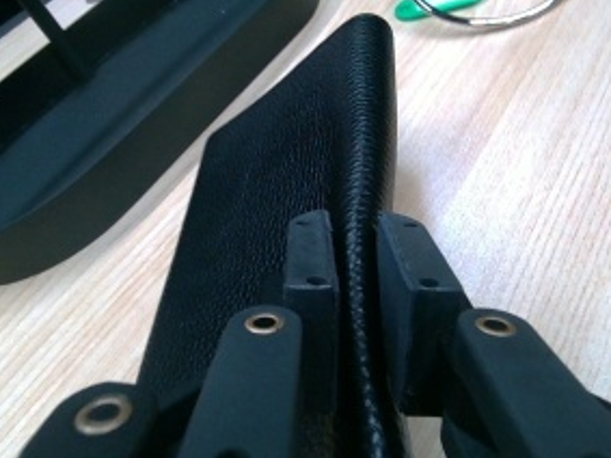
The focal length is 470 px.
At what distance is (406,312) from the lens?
7.7cm

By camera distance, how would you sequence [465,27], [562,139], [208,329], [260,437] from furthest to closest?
[465,27]
[562,139]
[208,329]
[260,437]

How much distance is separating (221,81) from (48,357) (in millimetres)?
153

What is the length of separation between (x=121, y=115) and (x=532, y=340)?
28.0 centimetres

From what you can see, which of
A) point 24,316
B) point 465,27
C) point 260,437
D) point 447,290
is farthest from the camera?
point 465,27

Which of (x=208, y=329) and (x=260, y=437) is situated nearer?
(x=260, y=437)

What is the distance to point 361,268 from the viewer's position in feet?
0.329

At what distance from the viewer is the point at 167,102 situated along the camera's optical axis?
0.225 m

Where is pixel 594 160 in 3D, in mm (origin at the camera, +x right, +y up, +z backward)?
(100, 23, -160)

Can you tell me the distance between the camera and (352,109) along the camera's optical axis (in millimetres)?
152

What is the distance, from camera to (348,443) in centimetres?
8.0

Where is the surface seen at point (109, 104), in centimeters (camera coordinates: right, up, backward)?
(-12.8, 8.1, -30.3)

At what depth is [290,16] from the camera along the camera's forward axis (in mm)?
270

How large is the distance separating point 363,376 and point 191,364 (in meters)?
0.057

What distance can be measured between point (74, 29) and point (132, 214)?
0.597 feet

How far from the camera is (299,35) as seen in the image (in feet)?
0.913

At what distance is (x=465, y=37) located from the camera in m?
0.226

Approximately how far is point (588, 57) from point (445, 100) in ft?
0.194

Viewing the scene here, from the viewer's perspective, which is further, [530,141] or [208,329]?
[530,141]

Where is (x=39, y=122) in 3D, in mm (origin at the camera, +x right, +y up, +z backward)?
(-180, 73, -316)

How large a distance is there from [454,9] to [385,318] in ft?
0.690

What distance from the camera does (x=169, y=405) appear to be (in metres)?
0.065

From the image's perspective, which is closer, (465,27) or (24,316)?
(24,316)
